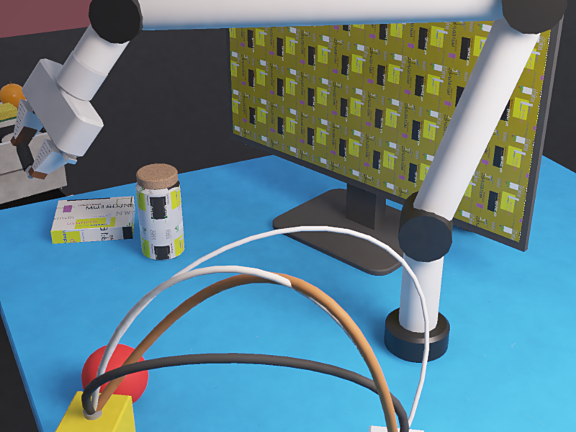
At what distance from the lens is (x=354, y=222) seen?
4.124 ft

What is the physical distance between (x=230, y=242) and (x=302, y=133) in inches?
7.73

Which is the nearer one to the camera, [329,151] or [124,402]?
[124,402]

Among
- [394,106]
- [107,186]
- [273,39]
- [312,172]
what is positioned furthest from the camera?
[107,186]

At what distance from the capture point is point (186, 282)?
1.131 meters

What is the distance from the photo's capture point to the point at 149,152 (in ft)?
12.292

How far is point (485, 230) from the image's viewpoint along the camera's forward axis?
108.3cm

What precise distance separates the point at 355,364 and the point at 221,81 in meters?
3.744

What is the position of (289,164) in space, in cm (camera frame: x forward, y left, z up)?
(146.5, -0.2, 9.0)

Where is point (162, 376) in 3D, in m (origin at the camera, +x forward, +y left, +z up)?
(0.958, 0.144, -0.184)

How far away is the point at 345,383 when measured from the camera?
3.104 feet

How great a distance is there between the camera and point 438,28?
1.025 m

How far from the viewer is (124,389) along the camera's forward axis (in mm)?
876

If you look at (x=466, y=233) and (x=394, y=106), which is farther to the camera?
(x=466, y=233)

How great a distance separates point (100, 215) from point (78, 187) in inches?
89.02

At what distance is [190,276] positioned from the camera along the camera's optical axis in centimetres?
68.0

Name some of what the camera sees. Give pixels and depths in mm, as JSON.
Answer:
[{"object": "plug", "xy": [25, 157], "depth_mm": 977}, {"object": "box", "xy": [93, 219], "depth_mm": 1241}]

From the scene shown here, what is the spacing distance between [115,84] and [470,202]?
3719 mm
